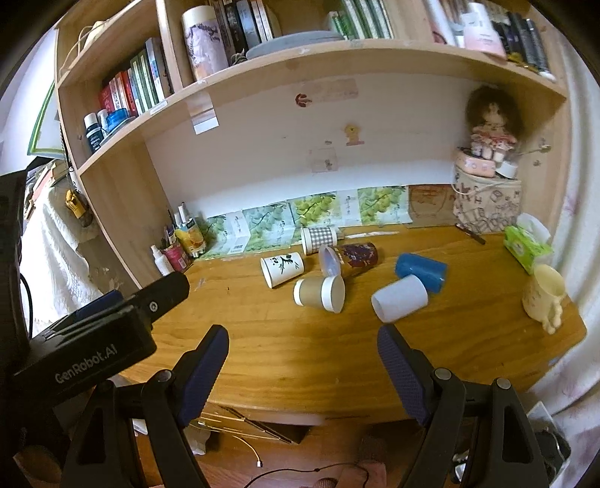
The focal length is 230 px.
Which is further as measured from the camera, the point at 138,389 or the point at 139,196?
the point at 139,196

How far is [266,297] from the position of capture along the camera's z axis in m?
0.509

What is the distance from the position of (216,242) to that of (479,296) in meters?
0.796

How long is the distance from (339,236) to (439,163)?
1.234 feet

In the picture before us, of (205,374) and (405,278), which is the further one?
(405,278)

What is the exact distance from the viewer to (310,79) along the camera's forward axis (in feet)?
1.449

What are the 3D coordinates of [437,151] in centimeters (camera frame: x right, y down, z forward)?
(37.9, -32.1, 51.5)

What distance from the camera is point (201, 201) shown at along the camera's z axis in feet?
2.266

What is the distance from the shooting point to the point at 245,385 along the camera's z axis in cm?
34.5

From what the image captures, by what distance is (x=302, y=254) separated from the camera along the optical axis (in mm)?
607

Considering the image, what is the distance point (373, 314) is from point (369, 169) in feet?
1.307

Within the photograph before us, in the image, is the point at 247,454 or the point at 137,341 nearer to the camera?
the point at 137,341

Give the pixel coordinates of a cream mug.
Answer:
[543, 292]

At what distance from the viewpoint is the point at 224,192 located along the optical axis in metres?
0.666

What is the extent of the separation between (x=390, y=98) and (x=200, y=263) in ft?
2.419

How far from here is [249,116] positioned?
51.5cm

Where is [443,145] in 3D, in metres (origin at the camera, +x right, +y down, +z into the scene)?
(0.394, -0.337, 0.500)

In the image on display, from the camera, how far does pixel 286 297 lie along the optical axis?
495mm
